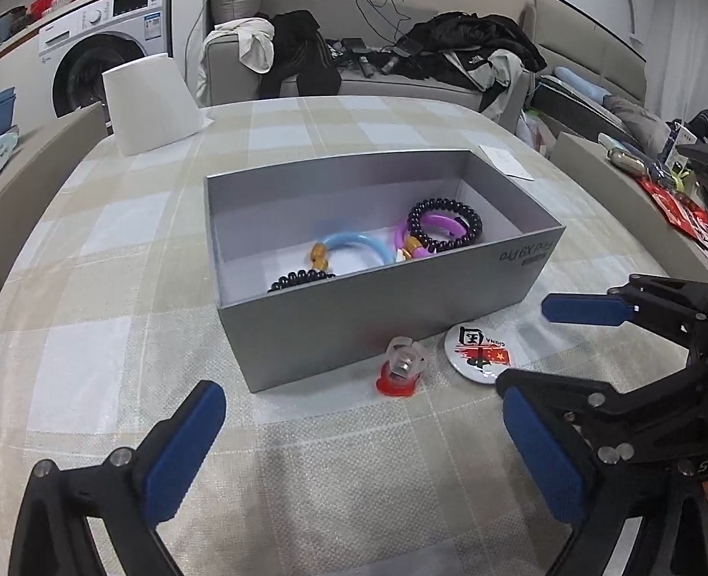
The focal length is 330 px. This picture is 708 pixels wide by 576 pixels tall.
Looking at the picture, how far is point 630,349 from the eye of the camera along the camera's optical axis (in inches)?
7.10

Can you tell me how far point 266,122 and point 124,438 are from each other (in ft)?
1.304

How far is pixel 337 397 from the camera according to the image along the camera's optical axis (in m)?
0.150

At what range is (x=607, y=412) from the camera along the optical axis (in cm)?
8.6

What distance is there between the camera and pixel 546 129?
4.818 ft

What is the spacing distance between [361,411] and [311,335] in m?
0.046

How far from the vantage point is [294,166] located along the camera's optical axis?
6.90 inches

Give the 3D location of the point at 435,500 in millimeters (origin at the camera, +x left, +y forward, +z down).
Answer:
(-35, 117, 91)

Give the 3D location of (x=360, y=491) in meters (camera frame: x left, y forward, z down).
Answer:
(-0.002, 0.119, 0.085)

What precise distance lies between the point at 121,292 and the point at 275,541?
0.174 meters

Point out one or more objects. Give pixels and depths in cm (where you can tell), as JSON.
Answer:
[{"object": "table", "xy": [94, 273], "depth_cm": 18.7}, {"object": "purple plastic bangle", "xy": [434, 230]}, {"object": "open grey cardboard box", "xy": [362, 273], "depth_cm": 11.6}, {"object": "amber bead", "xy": [319, 252], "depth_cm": 20.2}, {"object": "white paper slip", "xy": [507, 161], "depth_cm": 37.6}]

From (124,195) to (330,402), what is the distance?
0.918 ft

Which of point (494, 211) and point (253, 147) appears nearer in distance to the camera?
point (494, 211)

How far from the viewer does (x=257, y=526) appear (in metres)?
0.104

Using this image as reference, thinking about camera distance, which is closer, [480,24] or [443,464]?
[443,464]

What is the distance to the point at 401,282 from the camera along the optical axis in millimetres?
129

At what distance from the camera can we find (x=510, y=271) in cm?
16.5

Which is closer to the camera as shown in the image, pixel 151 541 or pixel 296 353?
pixel 151 541
